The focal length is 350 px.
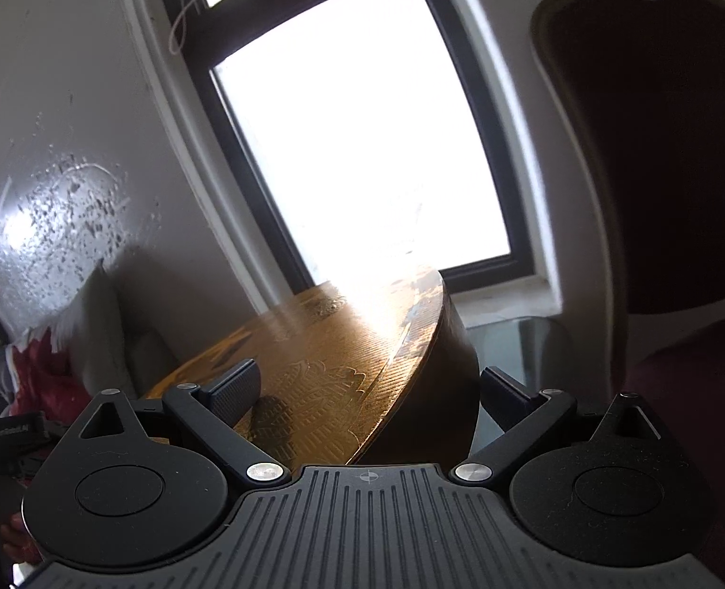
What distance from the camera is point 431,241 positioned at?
0.632 metres

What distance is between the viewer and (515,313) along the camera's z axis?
0.543 metres

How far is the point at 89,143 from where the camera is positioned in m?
0.552

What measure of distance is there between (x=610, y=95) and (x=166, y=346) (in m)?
0.995

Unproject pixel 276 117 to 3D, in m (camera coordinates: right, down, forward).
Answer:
(-0.161, -0.322, 0.579)

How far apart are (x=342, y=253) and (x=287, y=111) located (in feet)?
0.961

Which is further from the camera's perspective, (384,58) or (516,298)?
(516,298)

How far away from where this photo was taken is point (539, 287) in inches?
22.17

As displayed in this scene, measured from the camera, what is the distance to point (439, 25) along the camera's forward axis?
0.406 meters

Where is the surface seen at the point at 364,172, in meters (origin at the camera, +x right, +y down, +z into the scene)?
(0.003, -0.214, 0.596)

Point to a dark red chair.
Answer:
(649, 156)

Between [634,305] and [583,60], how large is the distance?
286mm

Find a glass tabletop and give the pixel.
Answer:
(531, 341)

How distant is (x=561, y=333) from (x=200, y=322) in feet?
2.275

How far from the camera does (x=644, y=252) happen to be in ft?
1.004

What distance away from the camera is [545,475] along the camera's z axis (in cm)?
5.2

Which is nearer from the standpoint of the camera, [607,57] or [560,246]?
[607,57]

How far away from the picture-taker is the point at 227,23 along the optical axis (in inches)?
18.88
